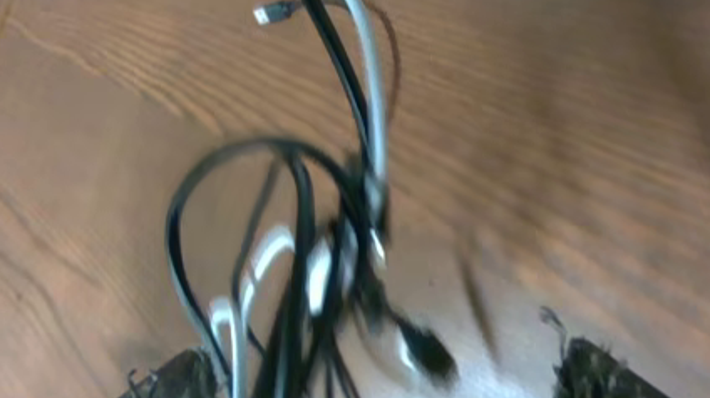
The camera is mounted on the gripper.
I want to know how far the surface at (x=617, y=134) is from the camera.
285 mm
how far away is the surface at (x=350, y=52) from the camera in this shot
397 mm
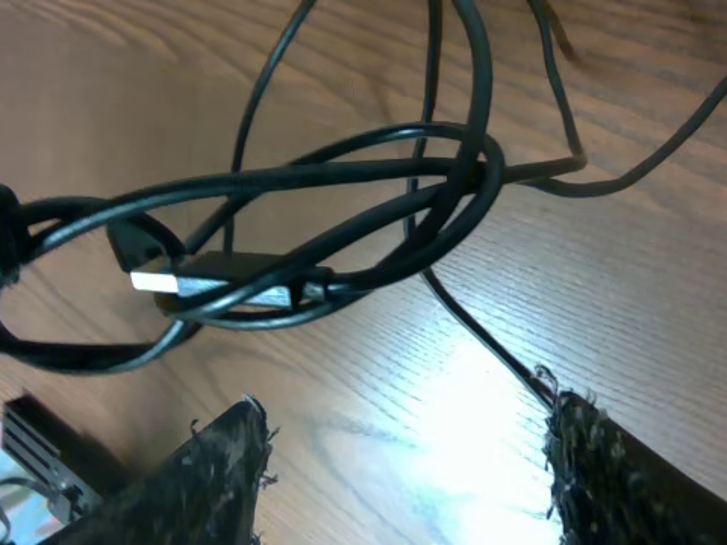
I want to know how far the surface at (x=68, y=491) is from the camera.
482 mm
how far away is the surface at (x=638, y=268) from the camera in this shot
237 mm
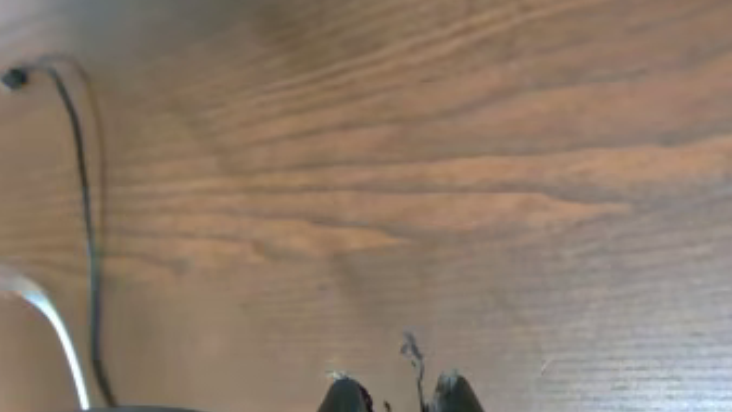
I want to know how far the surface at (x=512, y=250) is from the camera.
286 mm
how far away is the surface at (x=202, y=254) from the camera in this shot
419 mm
